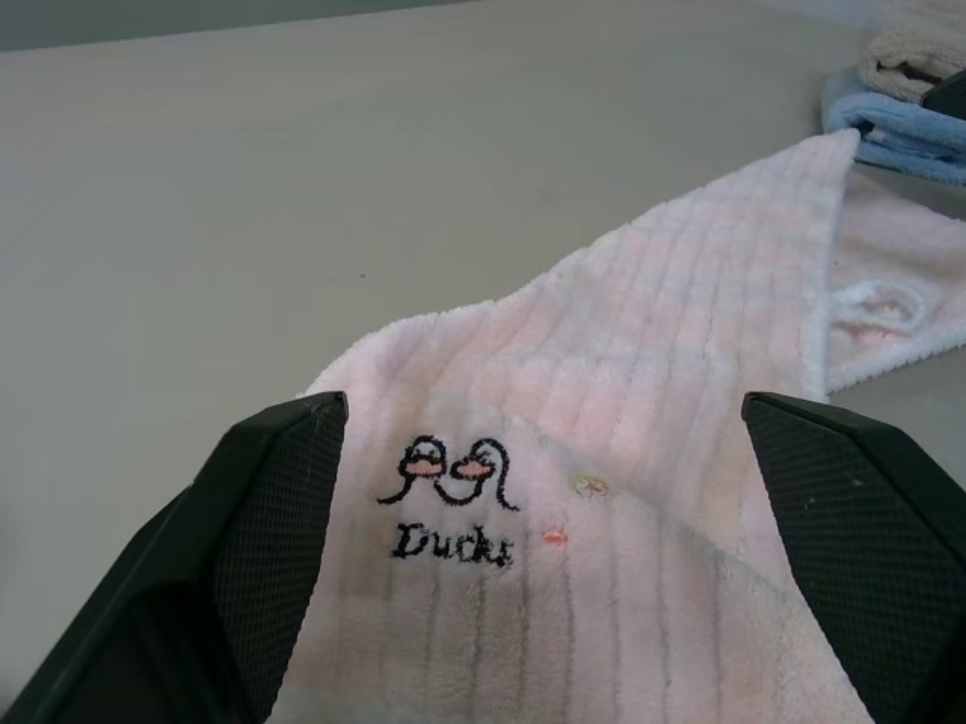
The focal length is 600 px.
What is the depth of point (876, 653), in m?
0.071
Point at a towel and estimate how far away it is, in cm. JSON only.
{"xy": [910, 139], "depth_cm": 37.7}
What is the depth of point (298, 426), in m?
0.084
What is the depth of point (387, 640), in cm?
12.0
